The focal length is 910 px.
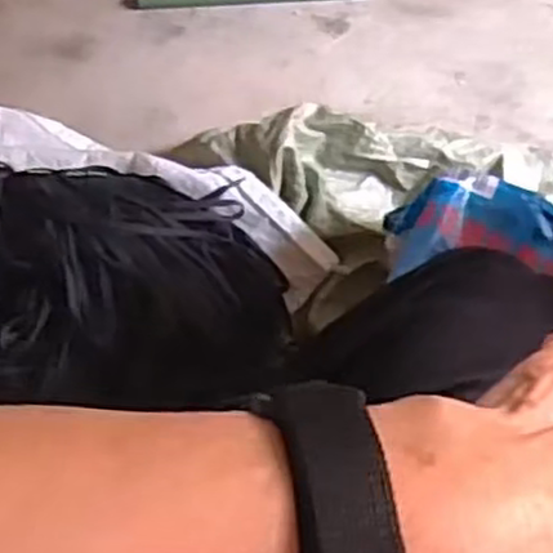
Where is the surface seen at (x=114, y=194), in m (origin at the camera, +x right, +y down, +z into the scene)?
(-0.153, -0.079, 0.867)

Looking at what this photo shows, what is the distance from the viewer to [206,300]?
0.783 metres

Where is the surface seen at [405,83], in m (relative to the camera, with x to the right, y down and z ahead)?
(0.160, -0.240, 1.099)

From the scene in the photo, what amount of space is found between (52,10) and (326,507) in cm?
107.4

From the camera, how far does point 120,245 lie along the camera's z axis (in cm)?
83.0

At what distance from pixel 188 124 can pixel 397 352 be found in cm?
67.4

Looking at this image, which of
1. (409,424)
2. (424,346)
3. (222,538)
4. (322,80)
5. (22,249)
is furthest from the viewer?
(322,80)

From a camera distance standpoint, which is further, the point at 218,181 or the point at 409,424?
the point at 218,181

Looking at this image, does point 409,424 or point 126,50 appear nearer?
point 409,424

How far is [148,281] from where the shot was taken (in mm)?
802

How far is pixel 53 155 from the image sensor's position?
3.238 feet

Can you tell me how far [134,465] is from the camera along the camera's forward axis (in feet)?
0.651

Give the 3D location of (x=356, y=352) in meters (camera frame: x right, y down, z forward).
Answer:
(0.039, 0.037, 0.445)

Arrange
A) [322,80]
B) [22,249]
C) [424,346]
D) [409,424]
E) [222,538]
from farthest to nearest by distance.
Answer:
[322,80], [22,249], [424,346], [409,424], [222,538]

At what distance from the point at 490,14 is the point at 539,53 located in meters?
0.090

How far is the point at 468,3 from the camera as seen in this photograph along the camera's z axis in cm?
117.2

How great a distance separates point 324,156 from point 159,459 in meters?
0.743

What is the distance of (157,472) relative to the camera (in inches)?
7.84

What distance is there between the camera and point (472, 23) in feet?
3.773

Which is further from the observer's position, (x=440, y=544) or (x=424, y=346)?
(x=424, y=346)

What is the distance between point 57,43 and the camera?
113.0cm

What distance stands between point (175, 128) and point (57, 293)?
11.97 inches

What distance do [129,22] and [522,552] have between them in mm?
1031
